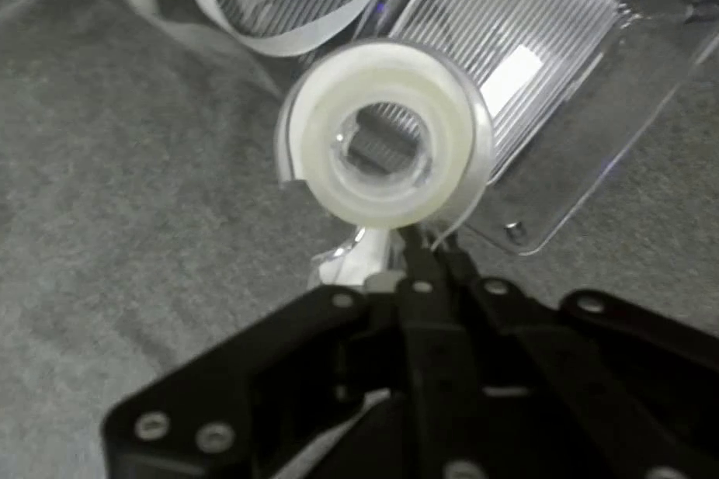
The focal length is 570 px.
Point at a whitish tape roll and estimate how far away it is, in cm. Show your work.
Location: (380, 72)
Edge pixels: (277, 126), (492, 142)
Apparent size = √((492 − 277)² + (142 − 126)²) = 216 px
True size ≈ 6.4 cm
Depth = focal length × true size / apparent size = 570 × 6.4 / 216 = 16.9 cm
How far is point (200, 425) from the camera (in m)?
0.086
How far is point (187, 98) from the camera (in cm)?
28.7
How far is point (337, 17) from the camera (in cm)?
26.0
